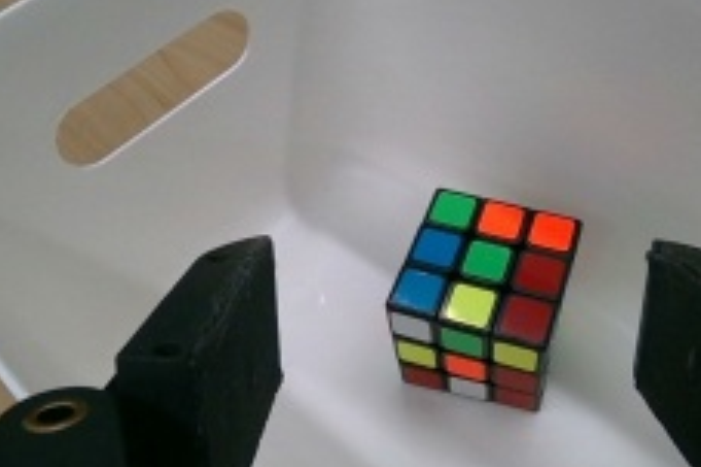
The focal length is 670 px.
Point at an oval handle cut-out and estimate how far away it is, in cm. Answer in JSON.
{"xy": [193, 60], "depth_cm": 39.6}
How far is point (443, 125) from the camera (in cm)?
28.1
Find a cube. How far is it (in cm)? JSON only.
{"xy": [480, 289], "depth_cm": 22.8}
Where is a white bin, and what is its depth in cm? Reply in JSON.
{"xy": [483, 57], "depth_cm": 24.4}
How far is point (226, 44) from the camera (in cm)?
40.2
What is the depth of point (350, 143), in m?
0.313
